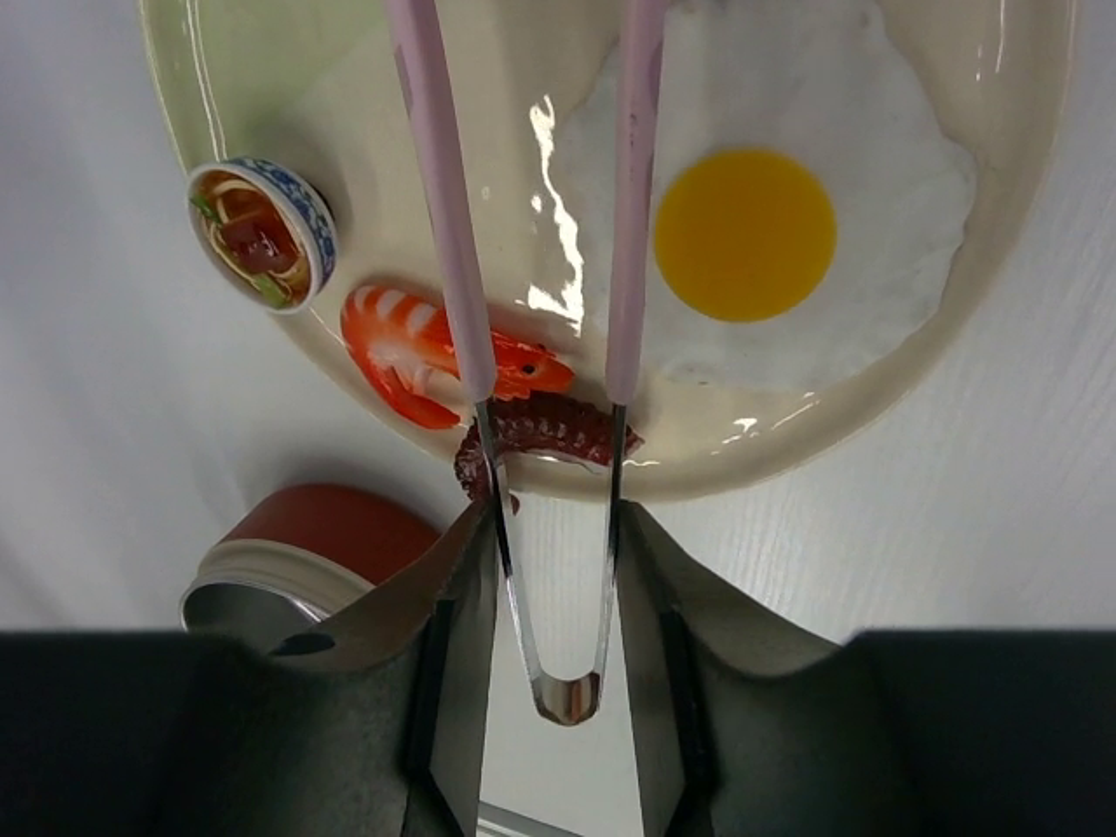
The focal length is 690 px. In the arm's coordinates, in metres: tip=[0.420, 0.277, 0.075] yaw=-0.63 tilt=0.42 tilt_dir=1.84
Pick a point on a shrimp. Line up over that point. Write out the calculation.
Shrimp: pixel (428, 349)
Spot straight below the gripper: (620, 393)
Offset right in the picture ≈ -0.053 m
Offset up in the picture ≈ 0.011 m
Picture right, in the arm's axes = (cos(yaw), sin(yaw)) = (cos(-0.63), sin(-0.63)) = (0.808, -0.589)
Picture up, in the arm's axes = (-sin(yaw), cos(yaw)) = (0.589, 0.808)
Move = offset right × picture right + offset up × picture up = -0.053 × (0.808, -0.589) + 0.011 × (0.589, 0.808) = (-0.036, 0.040) m
New position = tip + move = (0.420, 0.277) + (-0.036, 0.040) = (0.384, 0.317) m
Length of the move = √((-0.036)² + 0.040²) = 0.054 m
Already lined up (within 0.02 m)? 0.054 ≥ 0.02, so no
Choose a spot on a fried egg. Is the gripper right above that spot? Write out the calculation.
Fried egg: pixel (785, 229)
Spot straight below the gripper: (620, 393)
Offset right in the picture ≈ 0.035 m
Offset up in the picture ≈ 0.052 m
Picture right, in the arm's axes = (cos(yaw), sin(yaw)) = (cos(-0.63), sin(-0.63)) = (0.808, -0.589)
Picture up, in the arm's axes = (-sin(yaw), cos(yaw)) = (0.589, 0.808)
Move = offset right × picture right + offset up × picture up = 0.035 × (0.808, -0.589) + 0.052 × (0.589, 0.808) = (0.059, 0.021) m
New position = tip + move = (0.420, 0.277) + (0.059, 0.021) = (0.479, 0.298) m
Length of the move = √(0.059² + 0.021²) = 0.063 m
Lined up (within 0.02 m)? 0.063 ≥ 0.02, so no
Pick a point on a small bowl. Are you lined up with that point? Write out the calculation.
Small bowl: pixel (262, 231)
Spot straight below the gripper: (620, 393)
Offset right in the picture ≈ -0.092 m
Offset up in the picture ≈ 0.043 m
Picture right, in the arm's axes = (cos(yaw), sin(yaw)) = (cos(-0.63), sin(-0.63)) = (0.808, -0.589)
Picture up, in the arm's axes = (-sin(yaw), cos(yaw)) = (0.589, 0.808)
Move = offset right × picture right + offset up × picture up = -0.092 × (0.808, -0.589) + 0.043 × (0.589, 0.808) = (-0.049, 0.089) m
New position = tip + move = (0.420, 0.277) + (-0.049, 0.089) = (0.371, 0.366) m
Length of the move = √((-0.049)² + 0.089²) = 0.102 m
Lined up (within 0.02 m)? 0.102 ≥ 0.02, so no
